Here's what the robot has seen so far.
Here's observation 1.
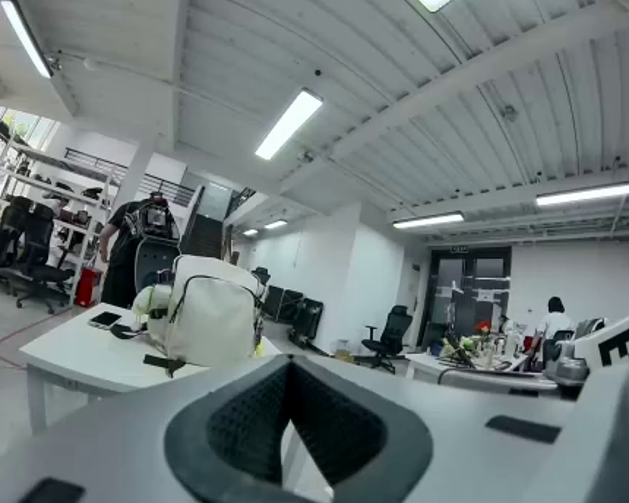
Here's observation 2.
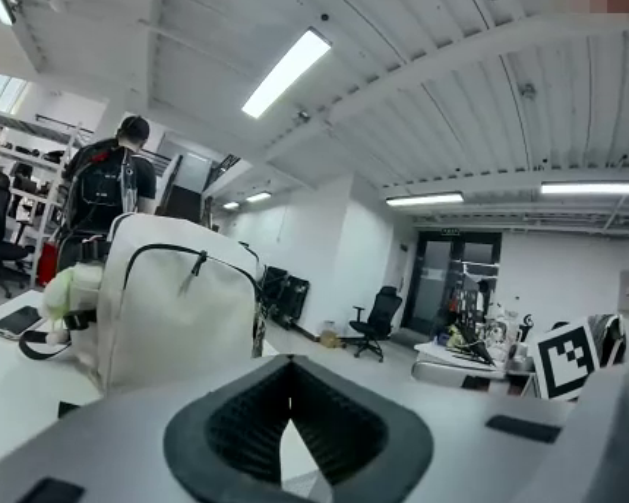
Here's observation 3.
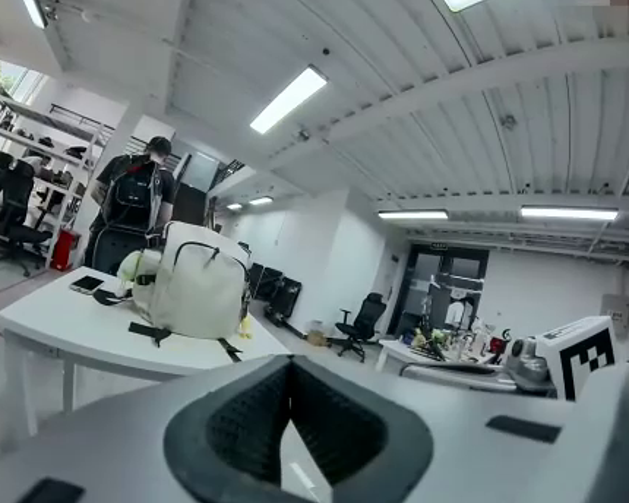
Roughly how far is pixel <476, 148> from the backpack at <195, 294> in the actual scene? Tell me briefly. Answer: About 290 centimeters apart.
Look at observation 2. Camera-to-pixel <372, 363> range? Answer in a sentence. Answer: That's 294 centimeters.
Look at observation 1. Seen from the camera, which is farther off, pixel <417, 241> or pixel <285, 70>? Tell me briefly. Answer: Pixel <417, 241>, by depth.
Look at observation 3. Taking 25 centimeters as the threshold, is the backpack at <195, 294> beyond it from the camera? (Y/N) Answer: Y.
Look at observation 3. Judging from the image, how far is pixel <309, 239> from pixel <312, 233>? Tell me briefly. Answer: Around 13 centimeters, point to point.
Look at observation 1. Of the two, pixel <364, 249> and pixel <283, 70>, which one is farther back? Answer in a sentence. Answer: Pixel <364, 249> is the more distant one.
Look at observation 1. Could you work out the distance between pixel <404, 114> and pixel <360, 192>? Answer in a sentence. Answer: It comes to 195 centimeters.
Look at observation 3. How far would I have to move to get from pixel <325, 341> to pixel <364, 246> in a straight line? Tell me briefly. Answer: Somewhere around 194 centimeters.
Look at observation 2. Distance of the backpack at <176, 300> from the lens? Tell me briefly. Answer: Maybe 30 centimeters.
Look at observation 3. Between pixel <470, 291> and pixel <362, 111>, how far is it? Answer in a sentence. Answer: It comes to 416 centimeters.
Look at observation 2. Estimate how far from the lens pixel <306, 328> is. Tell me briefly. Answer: About 350 centimeters from the camera.
